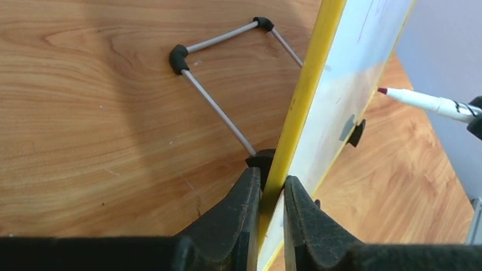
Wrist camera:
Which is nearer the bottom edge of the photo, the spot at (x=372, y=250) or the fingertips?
the spot at (x=372, y=250)
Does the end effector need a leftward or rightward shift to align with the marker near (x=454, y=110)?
right
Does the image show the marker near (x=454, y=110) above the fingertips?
yes
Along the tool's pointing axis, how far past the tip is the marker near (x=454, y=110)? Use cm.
5.7 cm
